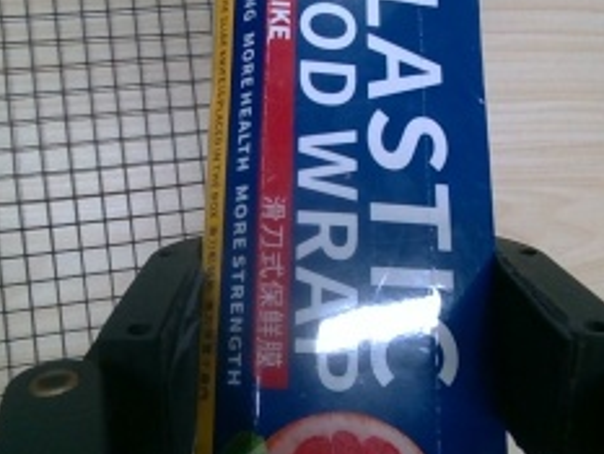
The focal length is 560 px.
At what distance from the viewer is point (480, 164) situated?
0.098 metres

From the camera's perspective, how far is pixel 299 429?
7.8 centimetres

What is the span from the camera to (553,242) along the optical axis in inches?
12.59

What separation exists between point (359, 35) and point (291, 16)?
0.040 ft

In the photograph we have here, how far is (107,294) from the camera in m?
0.273

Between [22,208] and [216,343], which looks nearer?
[216,343]

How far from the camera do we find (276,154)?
0.292 ft

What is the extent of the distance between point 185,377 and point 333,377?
0.021m

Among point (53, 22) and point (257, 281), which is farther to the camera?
point (53, 22)

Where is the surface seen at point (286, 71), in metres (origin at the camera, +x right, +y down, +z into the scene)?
(-0.003, -0.026, 0.094)

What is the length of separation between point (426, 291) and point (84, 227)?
0.734 ft

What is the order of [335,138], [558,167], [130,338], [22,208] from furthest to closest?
[558,167] → [22,208] → [335,138] → [130,338]

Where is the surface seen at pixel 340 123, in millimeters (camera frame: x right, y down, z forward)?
(6, -17, 93)

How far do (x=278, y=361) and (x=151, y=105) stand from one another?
0.229 meters

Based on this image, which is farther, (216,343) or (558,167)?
(558,167)

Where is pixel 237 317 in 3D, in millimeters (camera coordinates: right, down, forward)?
(-10, 13, 82)

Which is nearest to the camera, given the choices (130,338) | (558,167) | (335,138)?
(130,338)

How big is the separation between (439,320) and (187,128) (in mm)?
222

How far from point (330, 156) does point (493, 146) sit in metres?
0.250

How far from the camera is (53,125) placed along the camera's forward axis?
27.3 cm

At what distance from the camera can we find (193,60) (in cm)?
28.8

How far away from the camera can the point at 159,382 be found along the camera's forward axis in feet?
0.230

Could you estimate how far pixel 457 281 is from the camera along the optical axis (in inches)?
3.56
